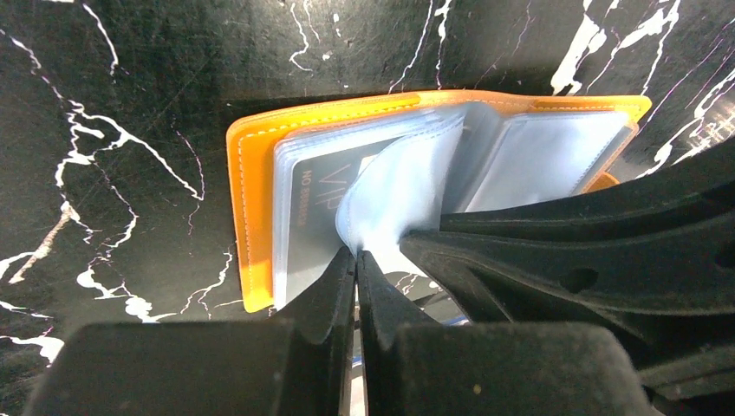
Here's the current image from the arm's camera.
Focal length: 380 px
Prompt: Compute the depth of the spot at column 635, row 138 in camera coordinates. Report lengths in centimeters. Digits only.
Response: 20.5

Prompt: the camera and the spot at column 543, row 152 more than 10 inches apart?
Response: no

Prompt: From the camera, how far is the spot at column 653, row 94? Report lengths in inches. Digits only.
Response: 6.9

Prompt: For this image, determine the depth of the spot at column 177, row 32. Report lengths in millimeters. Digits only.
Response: 75

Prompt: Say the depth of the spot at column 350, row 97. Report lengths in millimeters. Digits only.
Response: 105

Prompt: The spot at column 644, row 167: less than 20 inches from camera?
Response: yes

